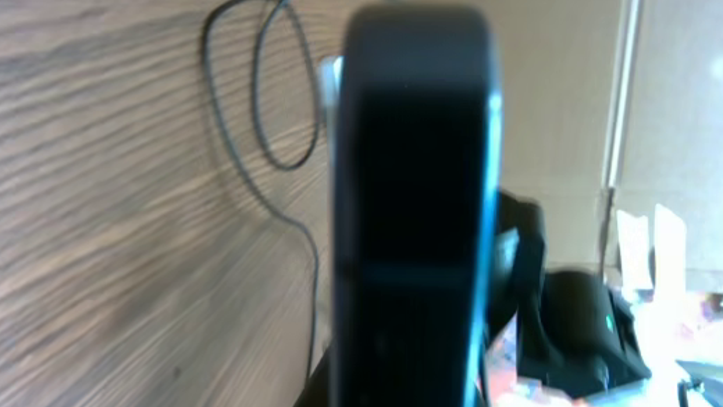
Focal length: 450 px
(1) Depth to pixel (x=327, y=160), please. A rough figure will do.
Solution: 60 centimetres
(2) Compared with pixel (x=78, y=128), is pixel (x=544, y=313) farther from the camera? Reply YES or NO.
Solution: YES
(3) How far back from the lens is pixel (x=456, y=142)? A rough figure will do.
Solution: 5 centimetres
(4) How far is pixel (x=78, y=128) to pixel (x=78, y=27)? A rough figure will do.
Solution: 5 centimetres
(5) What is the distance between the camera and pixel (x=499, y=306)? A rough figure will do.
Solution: 30 centimetres
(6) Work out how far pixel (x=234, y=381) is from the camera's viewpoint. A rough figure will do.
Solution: 40 centimetres
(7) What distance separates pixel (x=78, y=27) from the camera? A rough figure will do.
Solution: 24 centimetres
